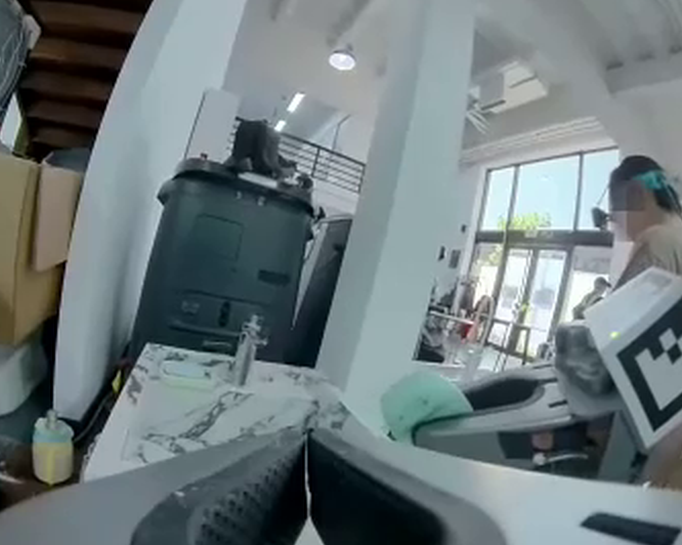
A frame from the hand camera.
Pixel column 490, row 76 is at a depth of 5.15 meters.
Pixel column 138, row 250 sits 1.18 meters from the camera.
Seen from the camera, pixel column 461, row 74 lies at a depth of 0.93 meters.
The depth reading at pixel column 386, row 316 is 0.87 meters.
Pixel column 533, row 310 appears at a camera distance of 5.72 meters.
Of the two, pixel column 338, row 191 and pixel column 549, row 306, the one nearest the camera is pixel column 549, row 306.
